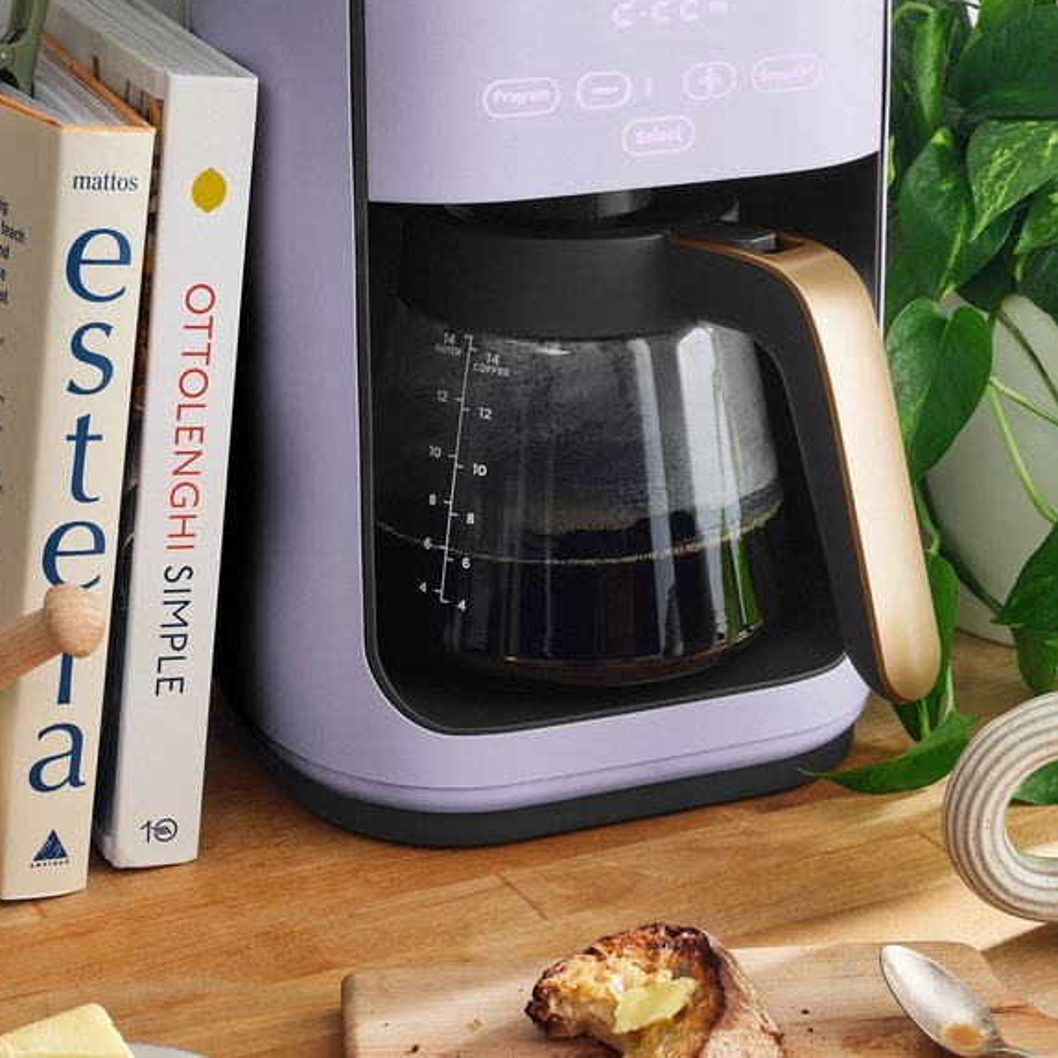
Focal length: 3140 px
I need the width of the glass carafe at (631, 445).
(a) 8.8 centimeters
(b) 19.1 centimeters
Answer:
b
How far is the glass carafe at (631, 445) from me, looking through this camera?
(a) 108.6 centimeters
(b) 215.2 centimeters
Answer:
a
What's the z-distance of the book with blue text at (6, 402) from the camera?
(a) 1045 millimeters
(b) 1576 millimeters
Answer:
a
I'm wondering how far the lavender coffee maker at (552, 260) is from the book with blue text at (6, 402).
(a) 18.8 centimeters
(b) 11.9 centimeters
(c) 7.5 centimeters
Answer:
a
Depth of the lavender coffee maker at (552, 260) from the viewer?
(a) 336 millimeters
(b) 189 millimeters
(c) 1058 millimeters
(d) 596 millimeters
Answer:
c
